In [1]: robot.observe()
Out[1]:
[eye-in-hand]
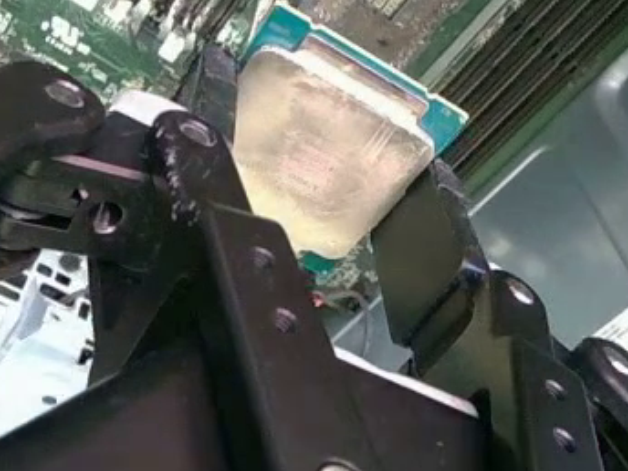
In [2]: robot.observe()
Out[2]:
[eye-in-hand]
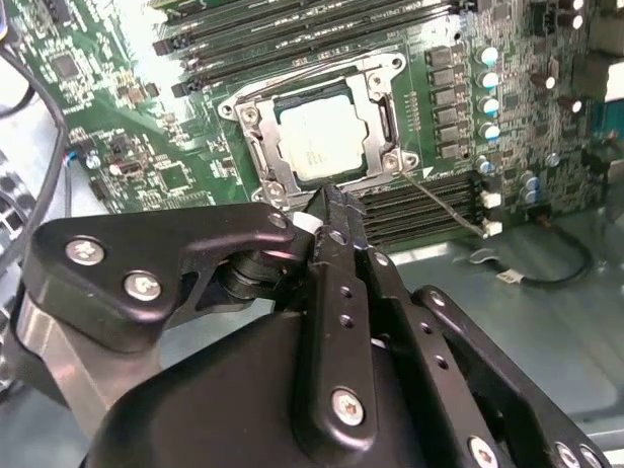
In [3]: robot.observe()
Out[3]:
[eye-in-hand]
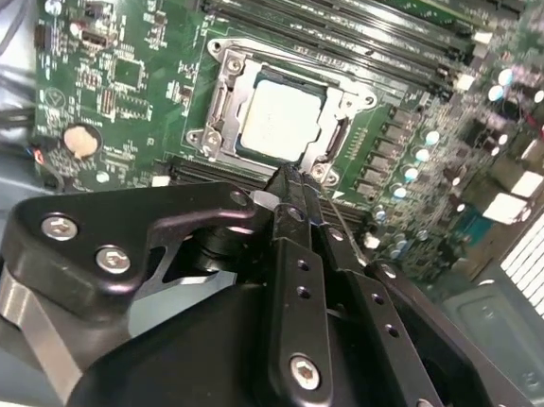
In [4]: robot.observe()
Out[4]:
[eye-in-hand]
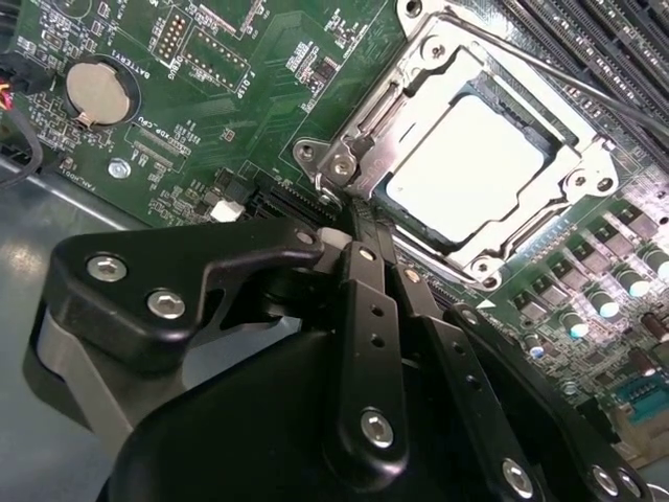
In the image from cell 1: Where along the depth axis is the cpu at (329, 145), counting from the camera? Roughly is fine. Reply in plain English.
6 inches, roughly.
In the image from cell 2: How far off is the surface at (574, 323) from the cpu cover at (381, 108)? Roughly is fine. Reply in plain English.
About 6 inches, straight-line.
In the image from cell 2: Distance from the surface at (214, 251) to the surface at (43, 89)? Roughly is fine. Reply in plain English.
Around 7 inches, point to point.
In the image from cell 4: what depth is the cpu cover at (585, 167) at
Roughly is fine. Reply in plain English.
It's about 6 inches away.
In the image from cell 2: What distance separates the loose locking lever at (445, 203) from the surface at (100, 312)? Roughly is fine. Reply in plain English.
The distance is about 9 inches.
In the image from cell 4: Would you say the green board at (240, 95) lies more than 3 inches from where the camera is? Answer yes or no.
Yes
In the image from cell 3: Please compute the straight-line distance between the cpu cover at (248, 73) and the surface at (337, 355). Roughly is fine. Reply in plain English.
It's about 7 inches.
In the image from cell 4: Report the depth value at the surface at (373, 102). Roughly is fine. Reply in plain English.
That's 5 inches.
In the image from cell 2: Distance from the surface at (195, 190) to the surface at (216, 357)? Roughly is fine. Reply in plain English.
Around 8 inches.
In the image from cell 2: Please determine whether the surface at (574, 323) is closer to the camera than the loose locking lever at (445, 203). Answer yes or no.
Yes
